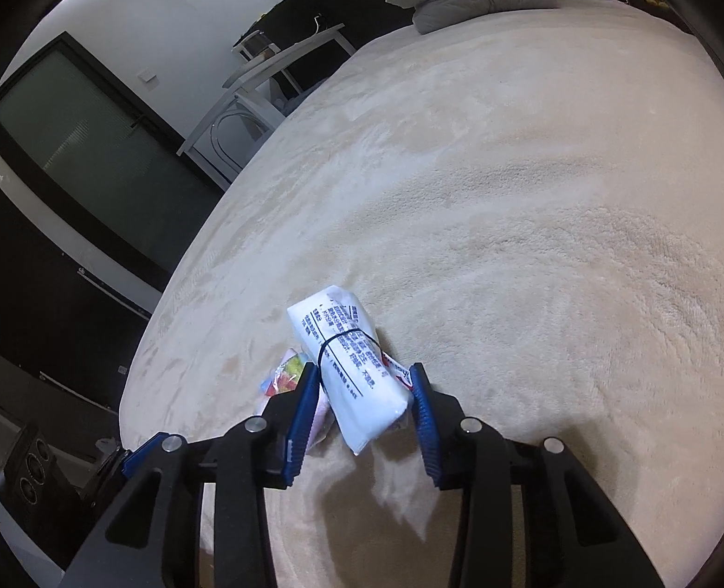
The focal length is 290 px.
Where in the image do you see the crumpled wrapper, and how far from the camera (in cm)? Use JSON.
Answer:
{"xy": [286, 380], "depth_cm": 14.4}

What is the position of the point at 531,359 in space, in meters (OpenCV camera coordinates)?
(0.075, 0.028, 0.108)

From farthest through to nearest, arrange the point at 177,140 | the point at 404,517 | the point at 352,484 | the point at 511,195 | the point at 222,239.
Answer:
1. the point at 177,140
2. the point at 222,239
3. the point at 511,195
4. the point at 352,484
5. the point at 404,517

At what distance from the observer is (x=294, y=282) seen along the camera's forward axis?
229 mm

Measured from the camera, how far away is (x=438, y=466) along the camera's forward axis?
65mm

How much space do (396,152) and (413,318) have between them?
172mm

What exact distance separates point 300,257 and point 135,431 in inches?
14.16

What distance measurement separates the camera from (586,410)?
0.267 feet

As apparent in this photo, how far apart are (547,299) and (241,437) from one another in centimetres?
13.7

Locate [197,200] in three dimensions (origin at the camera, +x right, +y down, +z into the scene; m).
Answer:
(-0.842, -0.486, 1.232)

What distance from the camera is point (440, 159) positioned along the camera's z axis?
0.661ft

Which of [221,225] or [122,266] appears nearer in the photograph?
[221,225]

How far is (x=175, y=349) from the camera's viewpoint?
1.021 ft

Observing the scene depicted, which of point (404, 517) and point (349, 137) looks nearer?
point (404, 517)

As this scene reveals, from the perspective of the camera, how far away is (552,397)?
9.4cm

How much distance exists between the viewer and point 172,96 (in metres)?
1.00

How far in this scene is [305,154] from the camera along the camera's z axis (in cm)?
40.0

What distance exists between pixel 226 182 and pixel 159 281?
0.57 m
